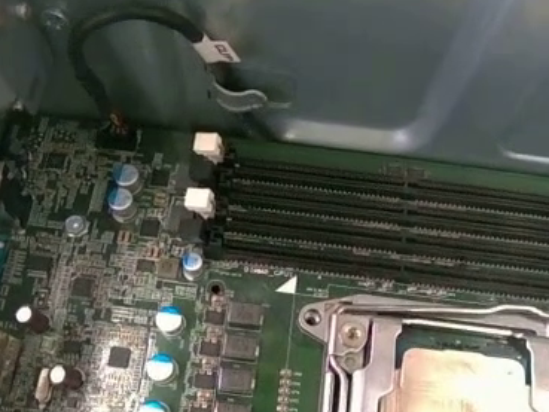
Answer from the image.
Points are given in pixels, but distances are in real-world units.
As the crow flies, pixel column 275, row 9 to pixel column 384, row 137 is 7 centimetres.
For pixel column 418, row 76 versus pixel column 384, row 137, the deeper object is pixel column 384, row 137.
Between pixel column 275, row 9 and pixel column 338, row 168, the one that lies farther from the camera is pixel column 338, row 168.
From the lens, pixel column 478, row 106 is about 19 centimetres away.
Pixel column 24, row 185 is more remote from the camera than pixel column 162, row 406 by 3 centimetres.
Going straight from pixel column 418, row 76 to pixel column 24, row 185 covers 13 centimetres.
